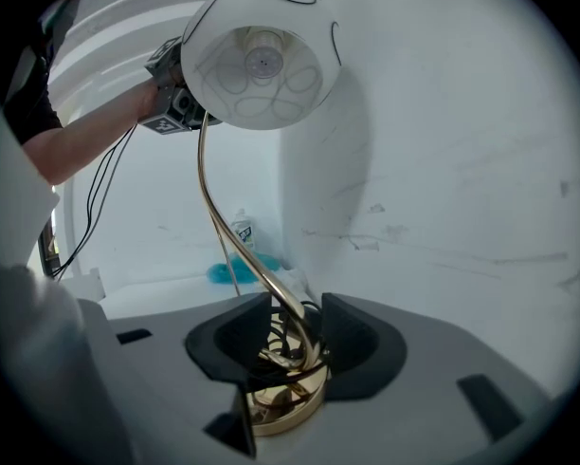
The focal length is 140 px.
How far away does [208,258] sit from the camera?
1.416 feet

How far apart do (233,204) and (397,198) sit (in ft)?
1.438

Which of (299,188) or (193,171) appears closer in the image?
(299,188)

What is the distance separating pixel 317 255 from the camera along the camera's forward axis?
9.19 inches

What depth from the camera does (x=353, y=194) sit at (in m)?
0.140

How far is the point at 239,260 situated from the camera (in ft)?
1.243

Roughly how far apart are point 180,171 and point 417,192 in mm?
566

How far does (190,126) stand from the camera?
0.172 m

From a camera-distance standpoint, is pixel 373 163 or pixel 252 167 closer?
pixel 373 163

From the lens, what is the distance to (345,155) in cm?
13.9

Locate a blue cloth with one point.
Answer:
(221, 269)

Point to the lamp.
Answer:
(210, 199)

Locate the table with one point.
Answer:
(156,294)

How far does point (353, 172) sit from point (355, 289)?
5.13 inches

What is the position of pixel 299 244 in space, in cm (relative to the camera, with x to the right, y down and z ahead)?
(2.1, 2.5, 29.7)

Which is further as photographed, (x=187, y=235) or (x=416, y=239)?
(x=187, y=235)

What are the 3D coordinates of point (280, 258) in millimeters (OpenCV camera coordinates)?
(-26, 76, 410)

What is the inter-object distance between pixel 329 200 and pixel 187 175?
0.460 metres

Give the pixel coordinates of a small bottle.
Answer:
[241, 235]

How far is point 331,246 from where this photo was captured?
0.628ft

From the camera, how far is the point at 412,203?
0.275ft
